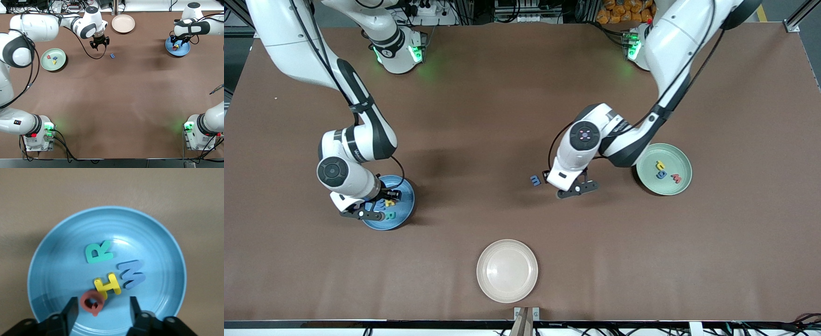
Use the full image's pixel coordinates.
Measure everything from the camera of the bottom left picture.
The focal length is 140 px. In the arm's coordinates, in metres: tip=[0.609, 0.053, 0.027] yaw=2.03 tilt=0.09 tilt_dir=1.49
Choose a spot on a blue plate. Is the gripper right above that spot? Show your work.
Blue plate: pixel (63, 259)
Going straight down, the gripper lands at: (103, 294)
Gap right in the image ≈ -0.050 m
Gap up in the image ≈ 0.049 m
Image right, in the arm's axes = (cos(yaw), sin(yaw)) = (cos(2.03), sin(2.03)) = (-0.443, 0.896)
Image up, in the arm's axes = (-sin(yaw), cos(yaw)) = (-0.896, -0.443)
Move = gap right · image right + gap up · image up = -0.050 · (-0.443, 0.896) + 0.049 · (-0.896, -0.443) = (-0.022, -0.067) m
New position = tip + move = (0.609, 0.053) + (-0.022, -0.067) = (0.587, -0.014) m
Distance to move = √((-0.022)² + (-0.067)²) = 0.071 m
Lined up (within 0.02 m)? 0.071 ≥ 0.02, so no
